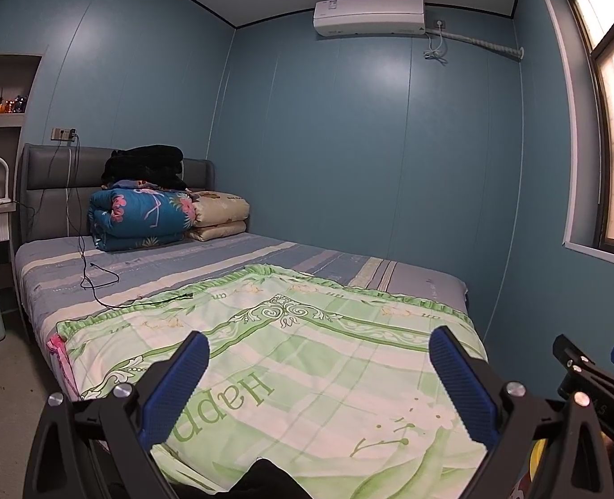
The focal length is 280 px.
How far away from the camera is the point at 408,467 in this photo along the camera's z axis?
28.1 centimetres

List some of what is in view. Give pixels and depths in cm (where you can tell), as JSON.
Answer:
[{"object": "bed", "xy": [274, 259]}, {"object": "green floral quilt", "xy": [319, 353], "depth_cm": 62.4}, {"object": "black cable", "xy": [93, 287]}]

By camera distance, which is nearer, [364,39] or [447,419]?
[447,419]

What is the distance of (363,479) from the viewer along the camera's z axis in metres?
0.266

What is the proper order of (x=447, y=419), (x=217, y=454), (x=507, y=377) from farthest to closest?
(x=507, y=377)
(x=447, y=419)
(x=217, y=454)

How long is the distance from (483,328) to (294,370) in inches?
66.95

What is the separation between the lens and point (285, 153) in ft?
7.061

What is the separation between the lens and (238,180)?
7.860ft

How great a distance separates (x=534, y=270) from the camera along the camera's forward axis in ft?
3.389

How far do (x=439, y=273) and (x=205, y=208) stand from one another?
5.450ft

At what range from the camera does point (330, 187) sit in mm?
2021

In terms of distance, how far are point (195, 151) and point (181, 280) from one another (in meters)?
1.801

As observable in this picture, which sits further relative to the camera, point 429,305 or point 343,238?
point 343,238

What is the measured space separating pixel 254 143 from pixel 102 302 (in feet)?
6.286

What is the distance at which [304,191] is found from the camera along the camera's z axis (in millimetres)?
2119

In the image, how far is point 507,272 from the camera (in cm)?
147.0

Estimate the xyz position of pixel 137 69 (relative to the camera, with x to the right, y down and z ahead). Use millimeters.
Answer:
(-1377, -1450, 1541)

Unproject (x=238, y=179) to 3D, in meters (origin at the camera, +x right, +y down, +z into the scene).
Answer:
(-0.628, -0.638, 2.394)
